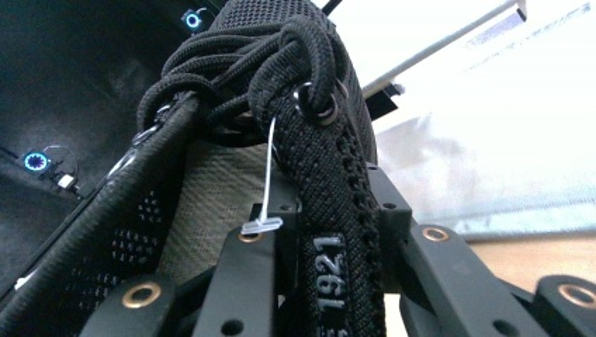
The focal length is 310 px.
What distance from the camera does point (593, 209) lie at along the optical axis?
0.235 meters

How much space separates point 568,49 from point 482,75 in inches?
4.02

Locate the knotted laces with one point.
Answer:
[246, 77]

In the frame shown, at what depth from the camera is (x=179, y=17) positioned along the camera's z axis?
1.129 metres

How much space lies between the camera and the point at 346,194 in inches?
2.96

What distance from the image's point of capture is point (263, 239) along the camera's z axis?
71 mm

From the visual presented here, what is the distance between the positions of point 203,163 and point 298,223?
6.8 cm

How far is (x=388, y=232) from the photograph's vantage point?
0.078m

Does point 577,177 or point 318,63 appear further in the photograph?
point 577,177

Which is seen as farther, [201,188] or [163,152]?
[201,188]

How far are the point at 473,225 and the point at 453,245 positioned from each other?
282 millimetres

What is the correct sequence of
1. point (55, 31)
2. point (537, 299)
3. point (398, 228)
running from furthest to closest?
1. point (55, 31)
2. point (398, 228)
3. point (537, 299)

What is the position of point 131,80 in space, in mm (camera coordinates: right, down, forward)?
(-646, -341, 1183)

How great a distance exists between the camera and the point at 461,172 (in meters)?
0.363

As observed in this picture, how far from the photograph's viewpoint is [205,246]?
0.127m

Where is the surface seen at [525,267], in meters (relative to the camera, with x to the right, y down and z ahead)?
(0.186, 0.081, 0.248)

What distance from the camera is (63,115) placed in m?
1.081

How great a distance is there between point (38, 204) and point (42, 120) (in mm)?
289
